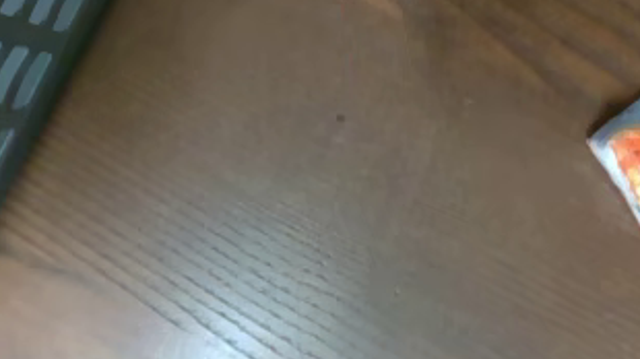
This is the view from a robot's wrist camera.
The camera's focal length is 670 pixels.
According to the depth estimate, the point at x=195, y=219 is 13 inches from the camera.
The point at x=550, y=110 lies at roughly 12 inches from the camera.
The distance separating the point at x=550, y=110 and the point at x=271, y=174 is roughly 5 inches.
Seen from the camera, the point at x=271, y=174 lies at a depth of 13 inches.
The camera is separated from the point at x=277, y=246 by 13 inches.
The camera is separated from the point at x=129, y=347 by 13 inches.
